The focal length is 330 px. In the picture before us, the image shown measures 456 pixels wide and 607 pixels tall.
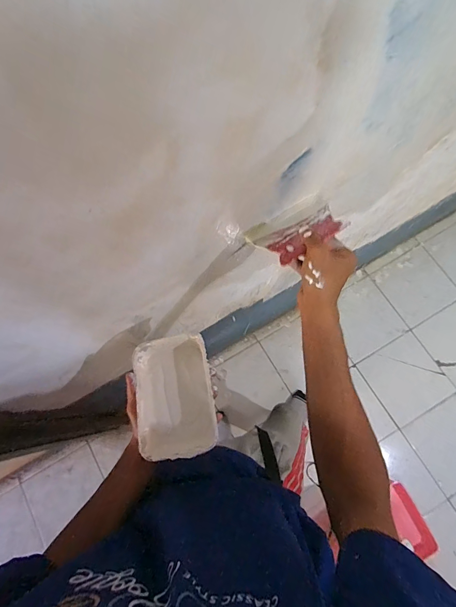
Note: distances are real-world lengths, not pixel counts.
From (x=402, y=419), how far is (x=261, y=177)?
1430mm

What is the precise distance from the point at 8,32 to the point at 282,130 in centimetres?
24.7

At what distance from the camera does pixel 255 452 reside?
2.209 feet

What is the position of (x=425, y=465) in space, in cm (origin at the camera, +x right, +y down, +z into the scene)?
(81.8, 67.4, 137.8)

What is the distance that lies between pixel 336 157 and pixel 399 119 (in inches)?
4.12

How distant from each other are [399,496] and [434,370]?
54.8 cm

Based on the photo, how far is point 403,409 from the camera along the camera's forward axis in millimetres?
1452

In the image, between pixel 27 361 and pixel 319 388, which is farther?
pixel 27 361

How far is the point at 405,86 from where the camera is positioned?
398 millimetres

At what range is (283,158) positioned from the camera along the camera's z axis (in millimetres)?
388

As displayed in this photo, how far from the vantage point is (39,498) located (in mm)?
1392

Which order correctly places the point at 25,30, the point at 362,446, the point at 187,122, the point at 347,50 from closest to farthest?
the point at 25,30 < the point at 187,122 < the point at 347,50 < the point at 362,446

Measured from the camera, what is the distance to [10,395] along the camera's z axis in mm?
560

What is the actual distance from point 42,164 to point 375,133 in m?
0.430

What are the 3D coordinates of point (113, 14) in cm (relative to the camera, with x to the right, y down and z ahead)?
(-6.1, -15.5, 17.8)

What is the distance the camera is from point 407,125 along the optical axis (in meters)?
0.494

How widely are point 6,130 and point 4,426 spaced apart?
2.088 feet

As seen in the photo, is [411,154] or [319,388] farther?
[411,154]

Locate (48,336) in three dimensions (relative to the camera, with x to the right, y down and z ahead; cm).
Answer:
(-24.6, 4.5, 45.4)

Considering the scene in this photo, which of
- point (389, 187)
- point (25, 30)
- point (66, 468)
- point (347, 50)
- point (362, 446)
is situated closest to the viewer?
point (25, 30)

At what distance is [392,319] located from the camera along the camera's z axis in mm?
1536

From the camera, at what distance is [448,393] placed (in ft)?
4.692

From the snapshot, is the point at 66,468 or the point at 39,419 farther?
the point at 66,468
